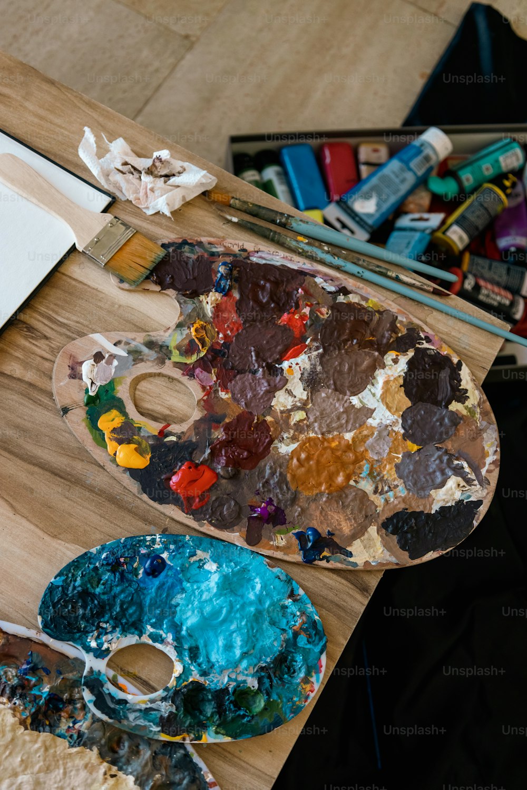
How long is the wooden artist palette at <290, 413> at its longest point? I'd say 34.3 centimetres.
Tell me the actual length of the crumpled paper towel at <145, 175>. 11.1 centimetres.
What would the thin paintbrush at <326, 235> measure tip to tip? About 21.7 centimetres, I think.
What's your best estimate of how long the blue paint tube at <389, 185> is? Roughly 15.6 centimetres.
